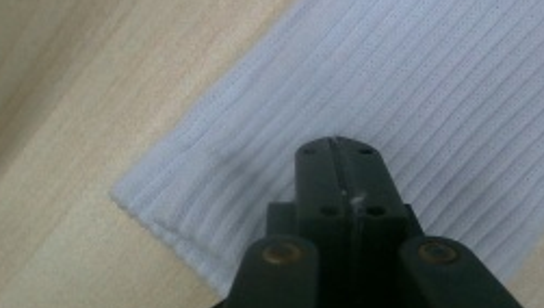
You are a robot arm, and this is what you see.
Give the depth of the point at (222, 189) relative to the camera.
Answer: 10.7 cm.
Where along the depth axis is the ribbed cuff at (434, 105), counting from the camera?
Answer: 10.3 cm.
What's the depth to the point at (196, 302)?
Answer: 11.7 cm.
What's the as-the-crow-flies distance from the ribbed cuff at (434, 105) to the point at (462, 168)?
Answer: 1.5 cm.
